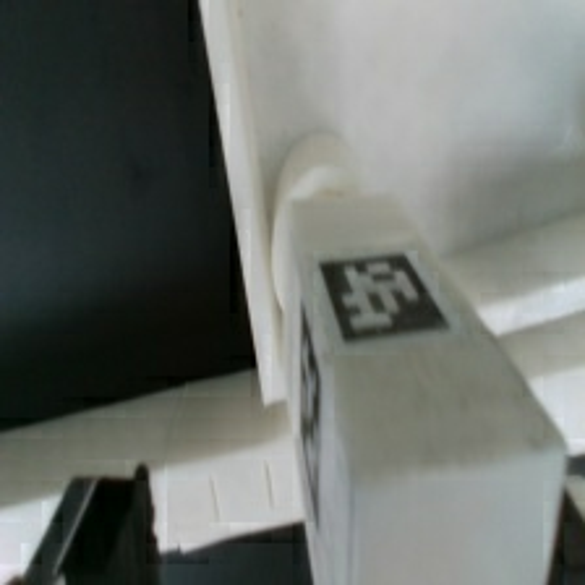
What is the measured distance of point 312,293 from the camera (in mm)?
82

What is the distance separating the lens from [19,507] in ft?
0.468

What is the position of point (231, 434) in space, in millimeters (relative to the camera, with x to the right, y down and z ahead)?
(-23, 29, 143)

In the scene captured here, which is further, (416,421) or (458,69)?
(458,69)

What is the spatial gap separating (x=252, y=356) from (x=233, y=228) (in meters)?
0.031

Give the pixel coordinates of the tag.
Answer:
(379, 293)

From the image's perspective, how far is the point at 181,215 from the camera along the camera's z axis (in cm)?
14.9

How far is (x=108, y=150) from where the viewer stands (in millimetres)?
143

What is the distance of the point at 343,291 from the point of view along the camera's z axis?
0.273ft

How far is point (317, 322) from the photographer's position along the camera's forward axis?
0.076 m

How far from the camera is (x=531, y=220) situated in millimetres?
152

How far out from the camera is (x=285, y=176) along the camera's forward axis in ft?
0.447

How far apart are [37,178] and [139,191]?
0.035 meters

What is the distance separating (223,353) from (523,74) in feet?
0.398

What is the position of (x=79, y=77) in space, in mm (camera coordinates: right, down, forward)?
(-72, -39, 137)

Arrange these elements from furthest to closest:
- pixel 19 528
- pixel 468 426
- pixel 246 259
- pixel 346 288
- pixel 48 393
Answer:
pixel 48 393 > pixel 19 528 > pixel 246 259 > pixel 346 288 > pixel 468 426

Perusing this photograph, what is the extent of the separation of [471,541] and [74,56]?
0.139 metres

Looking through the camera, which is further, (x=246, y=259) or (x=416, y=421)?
(x=246, y=259)

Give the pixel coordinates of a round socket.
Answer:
(319, 189)
